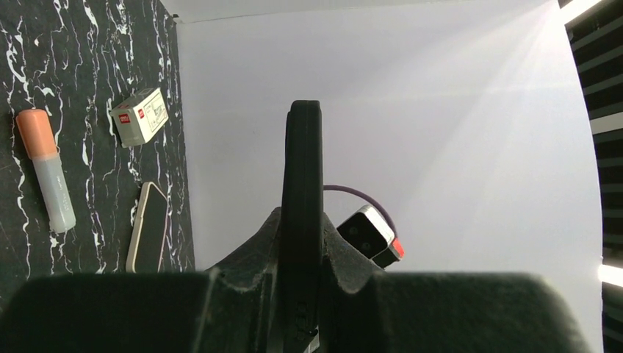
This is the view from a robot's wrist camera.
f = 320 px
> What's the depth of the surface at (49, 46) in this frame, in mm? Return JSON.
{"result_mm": 329}
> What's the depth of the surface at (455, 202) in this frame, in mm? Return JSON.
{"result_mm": 751}
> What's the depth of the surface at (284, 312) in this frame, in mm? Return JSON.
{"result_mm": 97}
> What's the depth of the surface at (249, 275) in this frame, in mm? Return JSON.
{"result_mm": 76}
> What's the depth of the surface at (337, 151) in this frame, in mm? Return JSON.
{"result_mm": 764}
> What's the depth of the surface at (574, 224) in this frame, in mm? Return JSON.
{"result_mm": 753}
